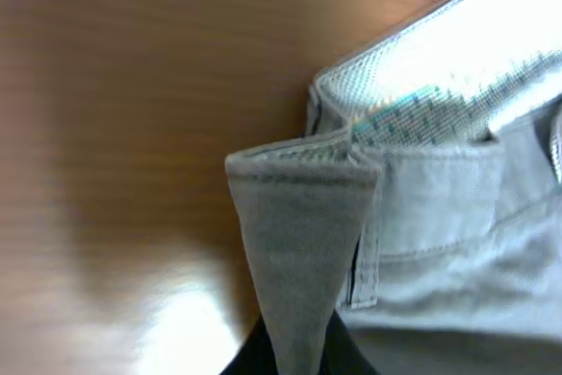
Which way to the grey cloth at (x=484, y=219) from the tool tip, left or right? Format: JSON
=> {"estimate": "right"}
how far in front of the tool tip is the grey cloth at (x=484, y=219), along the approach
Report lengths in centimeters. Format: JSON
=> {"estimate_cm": 6.8}
